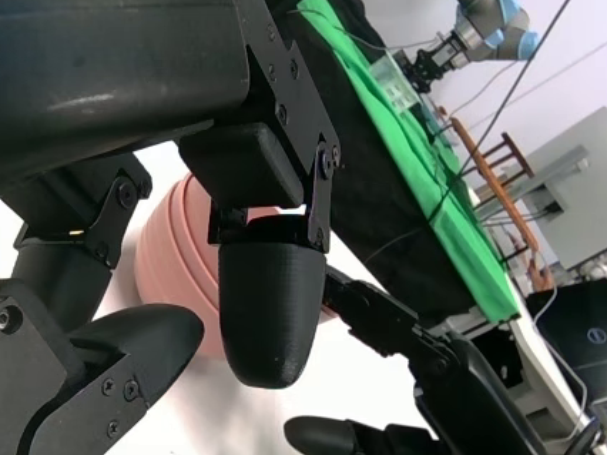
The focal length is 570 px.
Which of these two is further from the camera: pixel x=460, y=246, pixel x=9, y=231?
pixel x=460, y=246
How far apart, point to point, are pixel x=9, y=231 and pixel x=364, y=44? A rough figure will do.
40 inches
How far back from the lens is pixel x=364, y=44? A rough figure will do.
46 inches
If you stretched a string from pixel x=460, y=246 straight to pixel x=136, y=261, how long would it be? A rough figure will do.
36 inches
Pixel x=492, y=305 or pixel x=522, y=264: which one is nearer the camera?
pixel x=492, y=305
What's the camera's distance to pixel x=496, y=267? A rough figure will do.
51 inches
